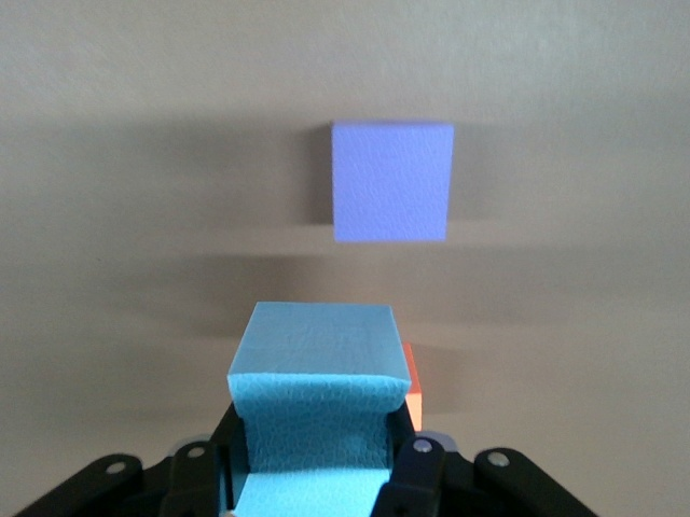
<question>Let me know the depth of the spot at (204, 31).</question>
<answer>It's about 24.1 centimeters away.</answer>
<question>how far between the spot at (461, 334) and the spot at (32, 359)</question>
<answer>33.9 centimeters</answer>
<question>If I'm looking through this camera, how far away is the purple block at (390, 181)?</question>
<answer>Its depth is about 21.2 centimeters.</answer>
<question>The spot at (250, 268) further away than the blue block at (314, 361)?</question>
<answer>Yes.</answer>
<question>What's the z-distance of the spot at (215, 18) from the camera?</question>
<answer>About 23.8 centimeters from the camera.</answer>
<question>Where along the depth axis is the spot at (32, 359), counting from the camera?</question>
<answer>It's 32.9 centimeters away.</answer>
